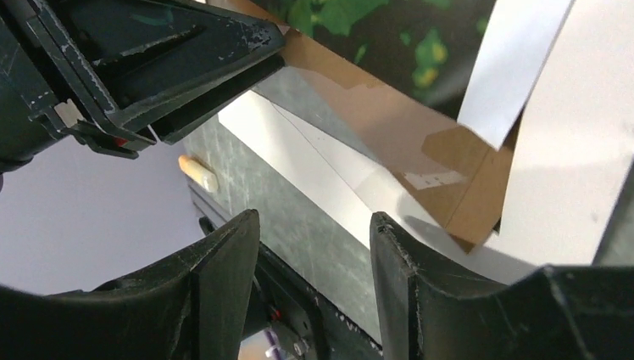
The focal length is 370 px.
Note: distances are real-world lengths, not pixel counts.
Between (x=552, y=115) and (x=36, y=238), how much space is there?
0.608 meters

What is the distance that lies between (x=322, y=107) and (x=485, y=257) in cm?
10.2

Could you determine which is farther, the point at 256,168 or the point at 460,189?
the point at 256,168

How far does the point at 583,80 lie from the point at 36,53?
182mm

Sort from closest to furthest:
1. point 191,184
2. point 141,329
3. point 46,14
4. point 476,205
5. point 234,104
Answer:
1. point 141,329
2. point 476,205
3. point 46,14
4. point 234,104
5. point 191,184

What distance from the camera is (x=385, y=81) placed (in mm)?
136

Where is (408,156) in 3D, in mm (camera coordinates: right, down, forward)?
(35, -9, 139)

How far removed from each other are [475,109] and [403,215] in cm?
6.1

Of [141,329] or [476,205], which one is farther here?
[476,205]

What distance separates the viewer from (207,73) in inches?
6.38

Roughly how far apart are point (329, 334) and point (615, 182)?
22.3 cm

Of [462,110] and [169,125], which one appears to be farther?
[169,125]

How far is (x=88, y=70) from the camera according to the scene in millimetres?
139

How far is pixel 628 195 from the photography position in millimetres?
81

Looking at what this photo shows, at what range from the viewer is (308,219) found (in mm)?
240

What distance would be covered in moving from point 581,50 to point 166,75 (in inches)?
5.78

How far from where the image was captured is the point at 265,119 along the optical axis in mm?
250

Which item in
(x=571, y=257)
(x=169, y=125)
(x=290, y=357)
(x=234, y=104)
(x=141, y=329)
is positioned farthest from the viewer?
(x=290, y=357)

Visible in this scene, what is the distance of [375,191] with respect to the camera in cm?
16.7

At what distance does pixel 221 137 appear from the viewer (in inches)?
14.17

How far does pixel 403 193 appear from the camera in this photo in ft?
0.490

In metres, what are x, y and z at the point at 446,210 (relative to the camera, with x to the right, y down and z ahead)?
(0.046, 0.011, 0.131)

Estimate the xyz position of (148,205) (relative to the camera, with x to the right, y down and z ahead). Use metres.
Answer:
(-0.256, 0.039, 0.568)
